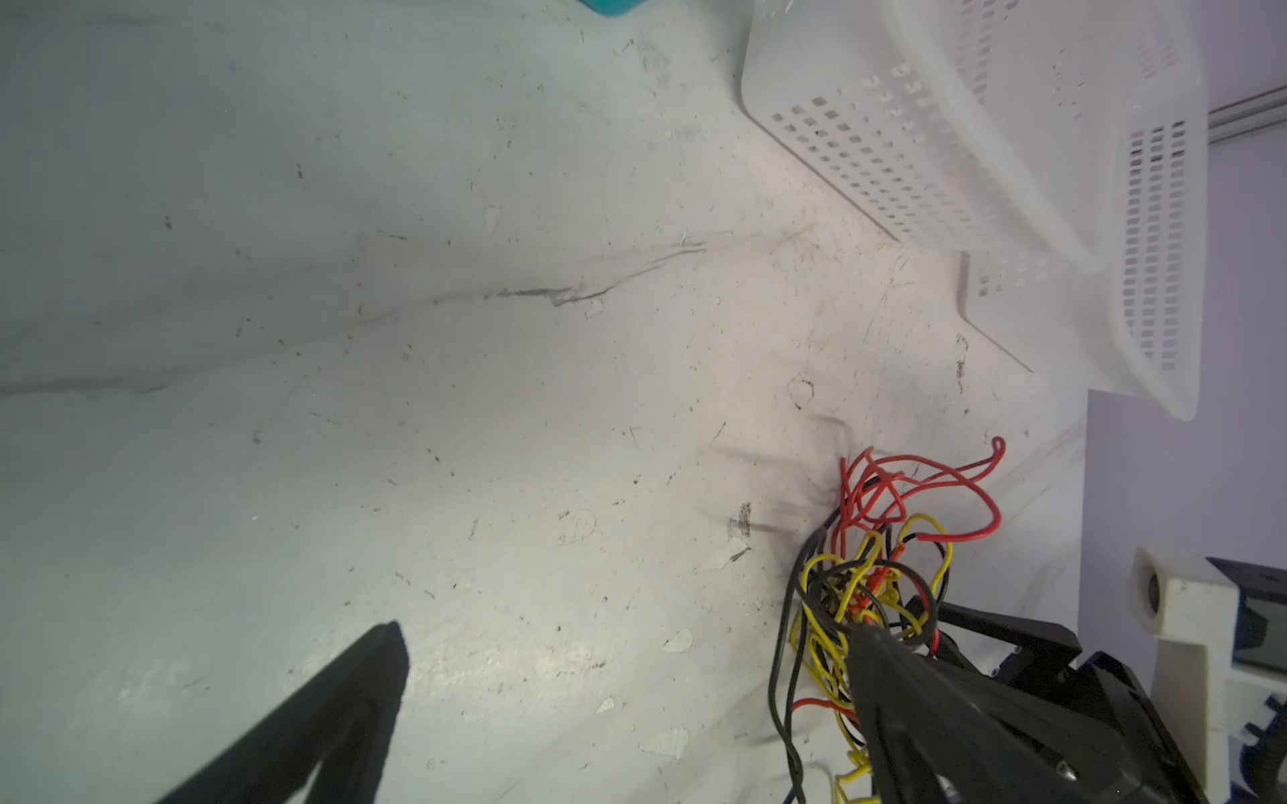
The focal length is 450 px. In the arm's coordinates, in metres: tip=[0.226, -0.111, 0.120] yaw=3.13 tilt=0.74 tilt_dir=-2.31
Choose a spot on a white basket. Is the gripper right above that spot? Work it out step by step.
White basket: at (962, 171)
Where the gripper would land: (491, 546)
Error right in the image ≈ 0.207 m
Error up in the image ≈ 0.163 m
Image right, in the arm's axes = (cos(yaw), sin(yaw)) = (cos(3.13), sin(3.13)) = (-1.000, 0.012)
Image up, in the arm's axes = (-sin(yaw), cos(yaw)) = (-0.012, -1.000)
Move = error right × image right + error up × image up = 0.207 × (-1.000, 0.012) + 0.163 × (-0.012, -1.000) = (-0.209, -0.161) m
Goal = tip + move = (0.226, -0.111) + (-0.209, -0.161) = (0.017, -0.272) m
Length of the move = √((-0.209)² + (-0.161)²) = 0.264 m
Lined up (within 0.02 m)? 0.264 ≥ 0.02, so no
